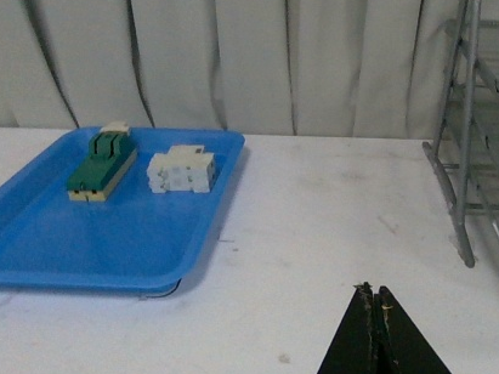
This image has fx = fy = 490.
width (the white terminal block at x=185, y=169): 86 millimeters
